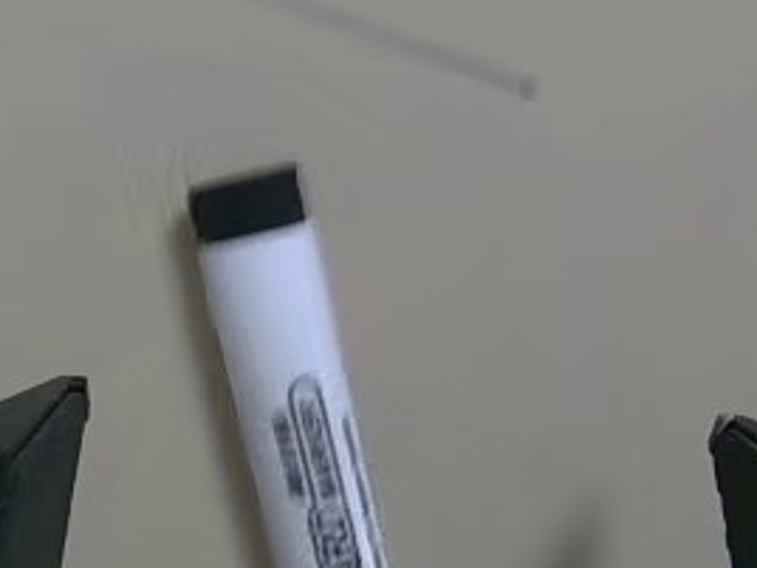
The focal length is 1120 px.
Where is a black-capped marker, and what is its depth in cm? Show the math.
Location: (331, 546)
Edges: (269, 550), (379, 525)
Size in the image = sqrt((379 - 269)^2 + (550 - 525)^2) = 113 px
True size: about 1.5 cm
Depth = focal length * true size / size in the image = 1120 * 1.5 / 113 = 14.9 cm
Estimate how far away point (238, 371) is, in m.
0.14
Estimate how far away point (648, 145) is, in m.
0.16
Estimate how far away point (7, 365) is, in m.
0.15
